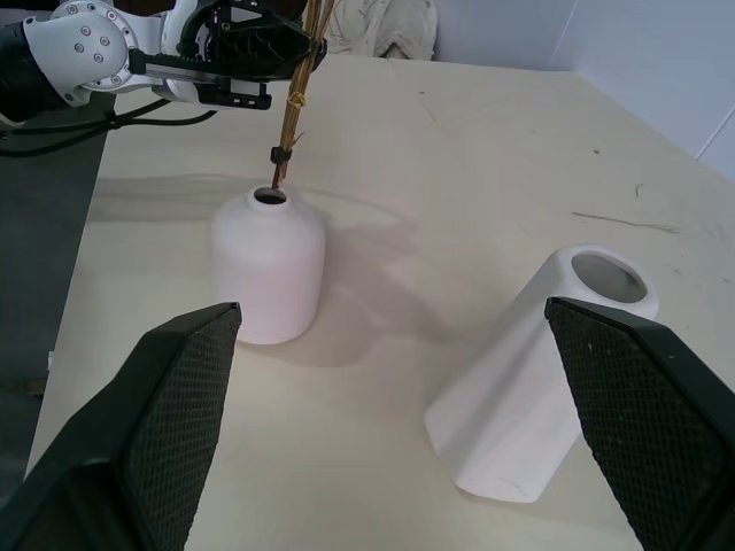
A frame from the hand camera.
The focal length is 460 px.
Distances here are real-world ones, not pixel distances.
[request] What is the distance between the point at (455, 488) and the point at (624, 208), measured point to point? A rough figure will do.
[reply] 0.40 meters
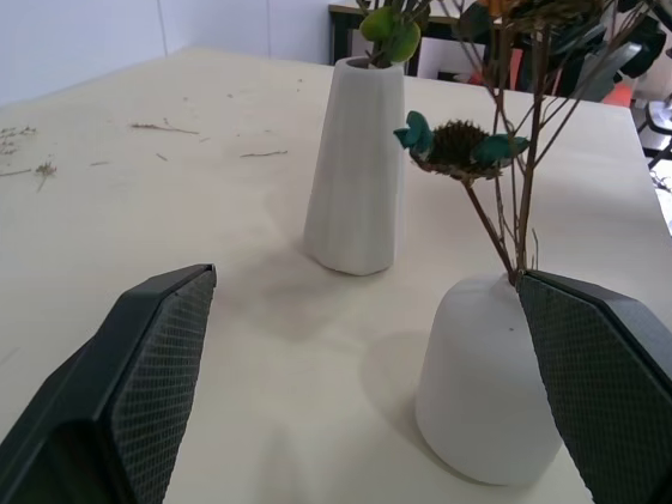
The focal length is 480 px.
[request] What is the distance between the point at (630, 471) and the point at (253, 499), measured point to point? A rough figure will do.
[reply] 0.18 meters
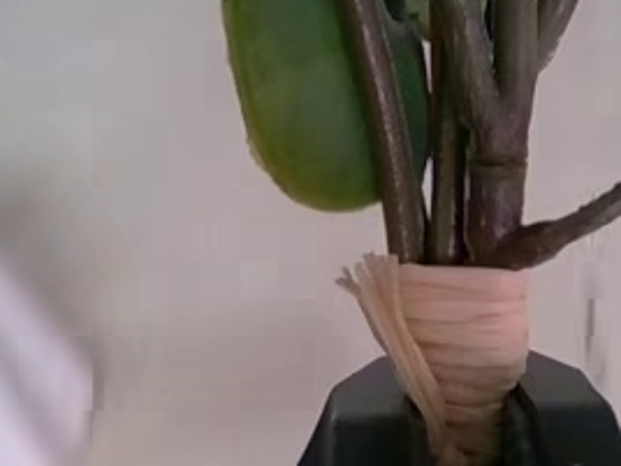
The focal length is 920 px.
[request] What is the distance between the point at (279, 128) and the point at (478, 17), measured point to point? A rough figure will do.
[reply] 0.02 meters
